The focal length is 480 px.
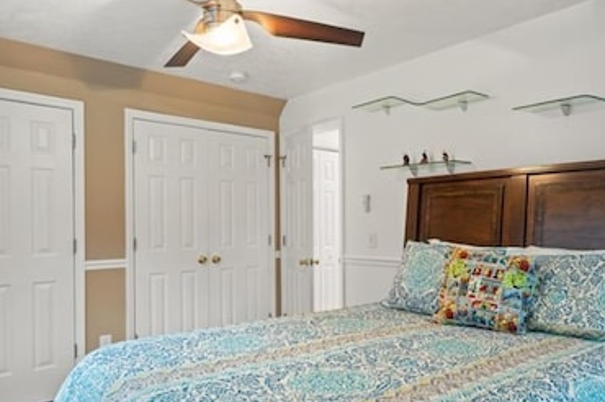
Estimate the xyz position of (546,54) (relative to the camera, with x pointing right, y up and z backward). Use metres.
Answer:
(1.45, 0.87, -2.73)

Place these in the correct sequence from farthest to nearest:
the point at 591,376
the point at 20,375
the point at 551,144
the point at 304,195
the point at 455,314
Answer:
the point at 304,195 → the point at 20,375 → the point at 551,144 → the point at 455,314 → the point at 591,376

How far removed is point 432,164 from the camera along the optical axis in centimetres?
331

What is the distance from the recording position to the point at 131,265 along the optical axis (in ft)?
13.0

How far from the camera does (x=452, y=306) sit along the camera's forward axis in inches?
87.2

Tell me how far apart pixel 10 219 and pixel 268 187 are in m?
2.08

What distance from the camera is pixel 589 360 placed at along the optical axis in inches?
61.7

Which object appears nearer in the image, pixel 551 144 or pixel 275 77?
pixel 551 144

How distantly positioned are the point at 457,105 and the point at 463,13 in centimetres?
64

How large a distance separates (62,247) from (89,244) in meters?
0.18

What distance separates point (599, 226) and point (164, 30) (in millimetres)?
2794

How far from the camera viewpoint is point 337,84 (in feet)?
13.7

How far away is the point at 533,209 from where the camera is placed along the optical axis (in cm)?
261

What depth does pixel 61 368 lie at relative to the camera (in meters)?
3.63

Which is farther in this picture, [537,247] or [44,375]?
[44,375]

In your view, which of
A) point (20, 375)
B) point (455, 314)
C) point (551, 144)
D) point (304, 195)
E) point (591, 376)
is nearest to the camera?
point (591, 376)

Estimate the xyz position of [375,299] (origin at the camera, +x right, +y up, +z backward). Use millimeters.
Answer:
(585, -780, -3704)

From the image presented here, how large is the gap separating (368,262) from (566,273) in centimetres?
184

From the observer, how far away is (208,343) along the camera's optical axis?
6.30ft

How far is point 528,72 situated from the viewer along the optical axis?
2.82 metres

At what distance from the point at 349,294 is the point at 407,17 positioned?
2.17 m

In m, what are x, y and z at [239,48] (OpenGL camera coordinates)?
(-0.29, 0.74, -2.39)

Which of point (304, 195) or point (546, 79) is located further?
point (304, 195)
